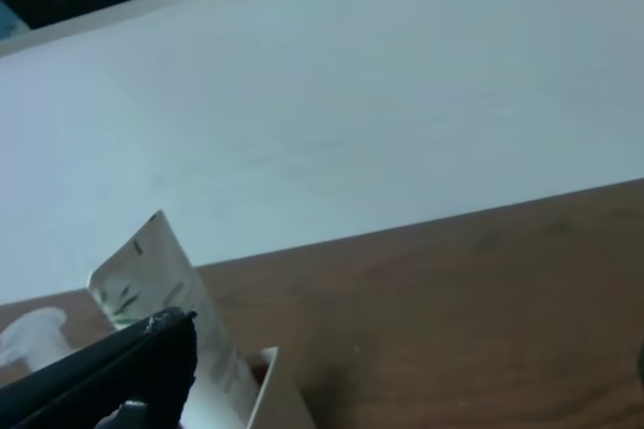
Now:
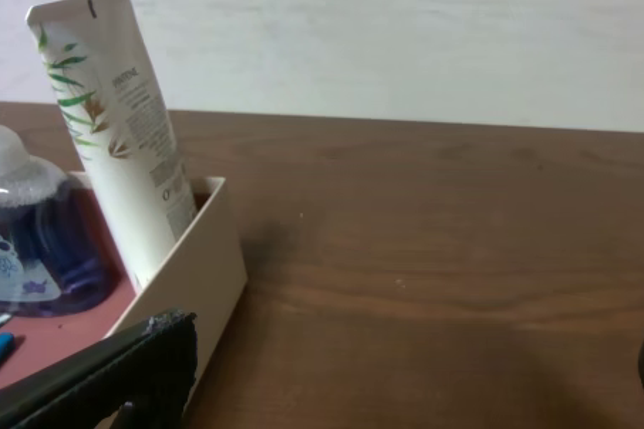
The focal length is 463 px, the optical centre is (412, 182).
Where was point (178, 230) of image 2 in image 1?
[245, 414]
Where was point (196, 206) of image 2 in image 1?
[257, 383]
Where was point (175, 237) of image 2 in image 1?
[244, 423]
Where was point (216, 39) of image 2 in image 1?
[247, 190]
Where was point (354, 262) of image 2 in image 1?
[416, 390]
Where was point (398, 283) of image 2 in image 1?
[463, 405]
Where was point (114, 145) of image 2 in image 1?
hidden
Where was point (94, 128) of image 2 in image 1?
hidden
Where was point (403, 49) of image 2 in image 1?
[415, 157]
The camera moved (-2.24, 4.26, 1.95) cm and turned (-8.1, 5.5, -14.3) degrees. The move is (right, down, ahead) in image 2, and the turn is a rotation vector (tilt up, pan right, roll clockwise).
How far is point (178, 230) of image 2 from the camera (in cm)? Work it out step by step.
Match in image 1: (245, 414)
Lens distortion: small
Corrected for the turn = (245, 414) rotated by (8.1, -5.5, 14.3) degrees = (159, 294)
Shift in y = 294 - 230 = 64 px
Pixels from centre = 294 - 182 = 112 px
Depth = (focal length * move down - pixels from centre * move ahead) / shift = (463 * 4.26 - 112 * 1.95) / 64 = (1972.38 - 218.4) / 64 = 1753.98 / 64 = 27.4 cm
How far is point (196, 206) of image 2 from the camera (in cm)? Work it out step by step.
Match in image 1: (257, 383)
Lens distortion: small
Corrected for the turn = (257, 383) rotated by (8.1, -5.5, 14.3) degrees = (177, 267)
Shift in y = 267 - 206 = 61 px
Pixels from centre = 267 - 182 = 85 px
Depth = (focal length * move down - pixels from centre * move ahead) / shift = (463 * 4.26 - 85 * 1.95) / 61 = (1972.38 - 165.75) / 61 = 1806.63 / 61 = 29.6 cm
